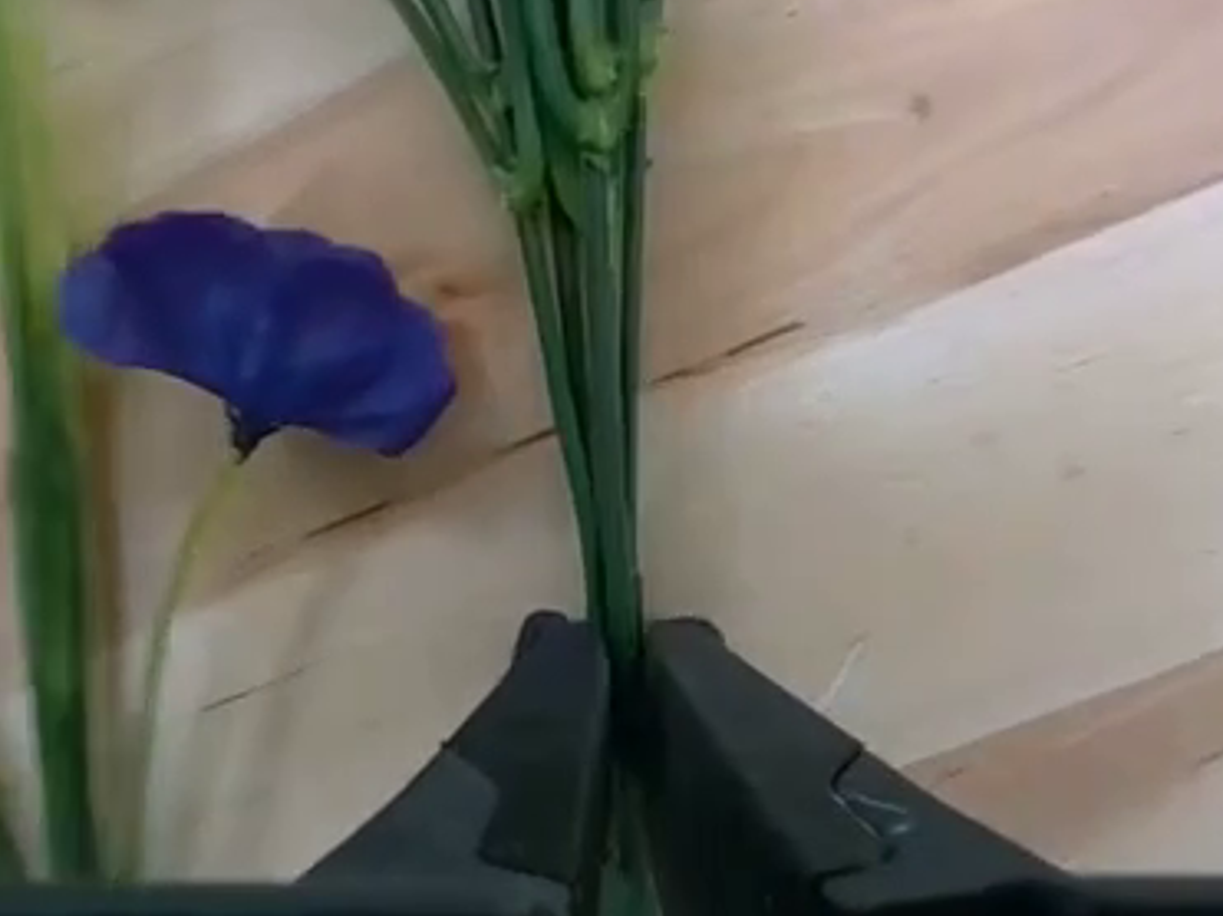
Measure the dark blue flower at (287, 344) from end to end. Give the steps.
Actual size: about 3.8 cm
Edge pixels: (62, 298), (452, 379)
Apparent size = sqrt((452 - 62)^2 + (379 - 298)^2) = 398 px
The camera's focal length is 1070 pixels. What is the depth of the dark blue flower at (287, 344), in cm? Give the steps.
Distance from the camera = focal length * actual size / apparent size = 1070 * 3.8 / 398 = 10.2 cm
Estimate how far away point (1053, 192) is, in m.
0.100
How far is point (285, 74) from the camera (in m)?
0.104
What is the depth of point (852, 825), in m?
0.064
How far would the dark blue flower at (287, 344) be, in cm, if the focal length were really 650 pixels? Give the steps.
Distance from the camera = focal length * actual size / apparent size = 650 * 3.8 / 398 = 6.2 cm
